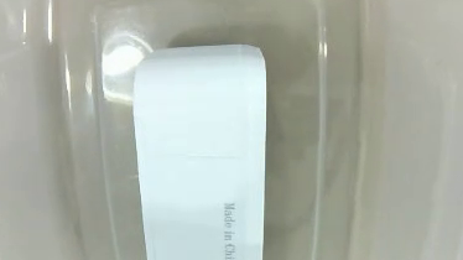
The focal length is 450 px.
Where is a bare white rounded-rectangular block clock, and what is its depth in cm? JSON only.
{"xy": [201, 193], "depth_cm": 16.5}
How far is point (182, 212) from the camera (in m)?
0.168
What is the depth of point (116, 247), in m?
0.262
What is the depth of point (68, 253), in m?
0.264
